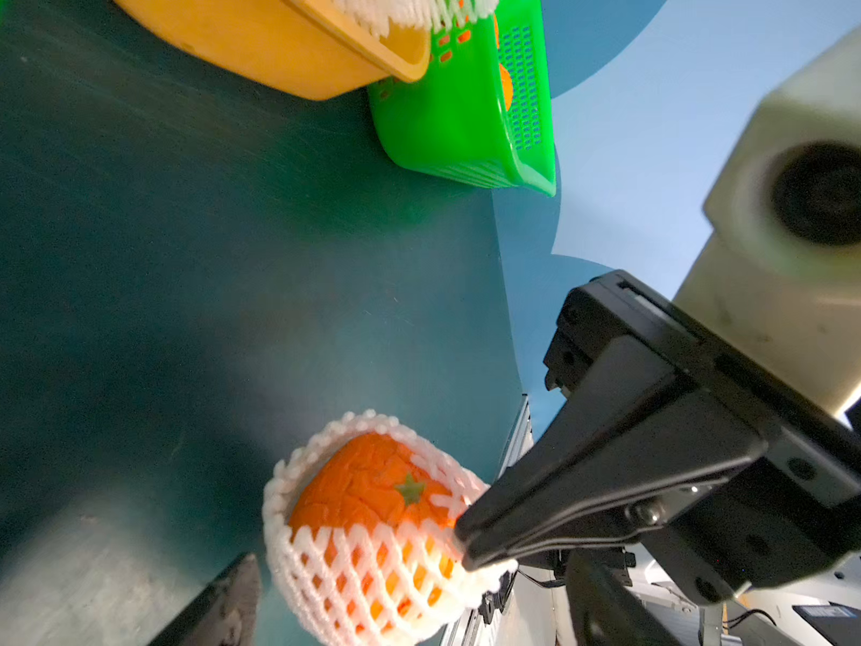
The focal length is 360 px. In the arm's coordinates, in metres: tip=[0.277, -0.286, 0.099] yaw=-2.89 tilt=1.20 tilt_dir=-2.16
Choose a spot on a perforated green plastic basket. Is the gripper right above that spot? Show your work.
Perforated green plastic basket: at (447, 126)
Where the gripper would land: (309, 528)
Offset right in the image ≈ 0.090 m
Offset up in the image ≈ 0.196 m
Image right, in the arm's axes = (cos(yaw), sin(yaw)) = (cos(-2.89), sin(-2.89)) = (-0.969, -0.249)
Image up, in the arm's axes = (-sin(yaw), cos(yaw)) = (0.249, -0.969)
Move = offset right × image right + offset up × image up = 0.090 × (-0.969, -0.249) + 0.196 × (0.249, -0.969) = (-0.038, -0.212) m
Target = tip + move = (0.277, -0.286) + (-0.038, -0.212) = (0.239, -0.498) m
Distance to move = √((-0.038)² + (-0.212)²) = 0.215 m
Lined up (within 0.02 m)? 0.215 ≥ 0.02, so no
